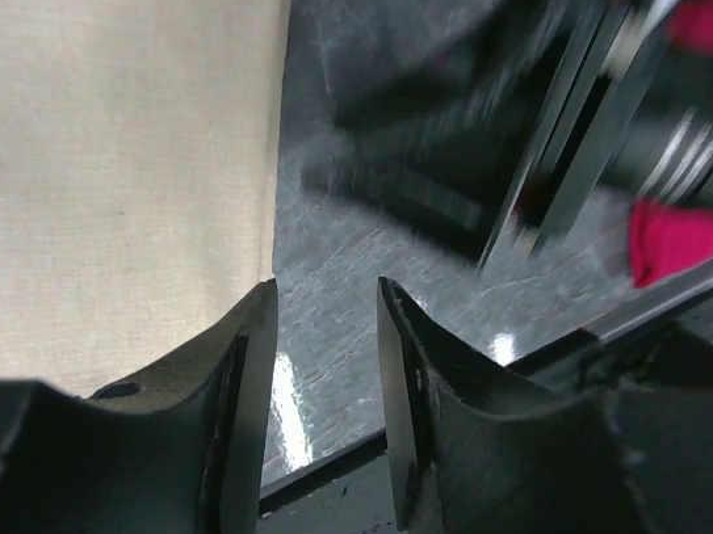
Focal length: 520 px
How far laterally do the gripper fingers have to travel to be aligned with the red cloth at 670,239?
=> right by 26.0 cm
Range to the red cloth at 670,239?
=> around 38.9 cm
